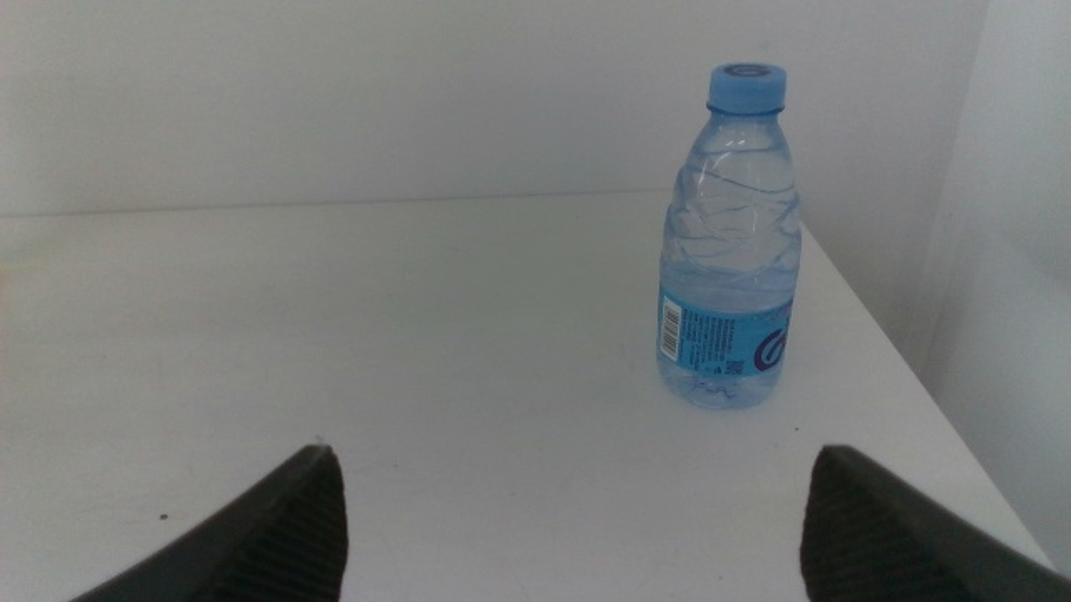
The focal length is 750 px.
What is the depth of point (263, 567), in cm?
8.8
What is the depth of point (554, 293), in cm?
50.6
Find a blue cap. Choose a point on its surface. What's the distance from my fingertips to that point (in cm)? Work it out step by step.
Where the fingertips would meet: pixel (571, 508), depth ~ 11.9 cm
Blue cap: pixel (747, 92), depth ~ 31.1 cm
Ahead = object depth - fingertip depth = 31.1 - 11.9 = 19.2 cm
Right of the fingertips ~ 8.4 cm
Down from the fingertips ~ -11.9 cm
Straight-line distance = sqrt(ahead**2 + right**2 + down**2) = sqrt(19.2**2 + 8.4**2 + (-11.9)**2) = 24.1 cm
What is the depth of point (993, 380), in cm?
56.6
